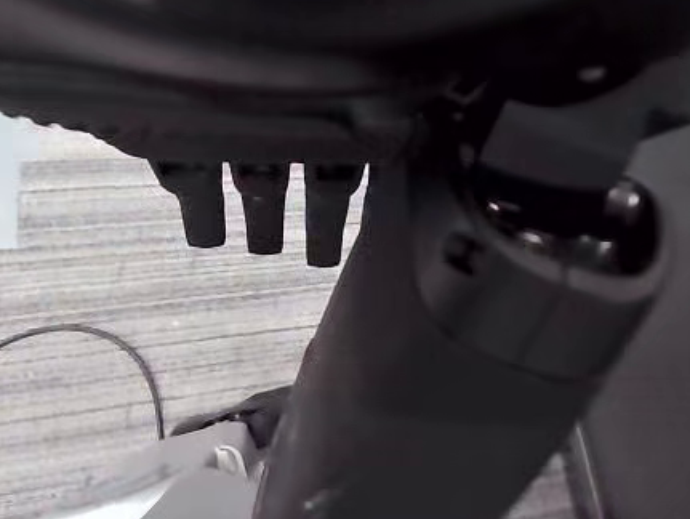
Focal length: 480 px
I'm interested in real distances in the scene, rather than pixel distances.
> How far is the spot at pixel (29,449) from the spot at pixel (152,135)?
Around 22.2 inches
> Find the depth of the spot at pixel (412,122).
Around 2.5 inches
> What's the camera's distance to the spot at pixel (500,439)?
Around 3.0 inches
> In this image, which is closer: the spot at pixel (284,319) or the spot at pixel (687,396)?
The spot at pixel (687,396)
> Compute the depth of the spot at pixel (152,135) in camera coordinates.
Around 2.5 inches
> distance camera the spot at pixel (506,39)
Around 1.9 inches
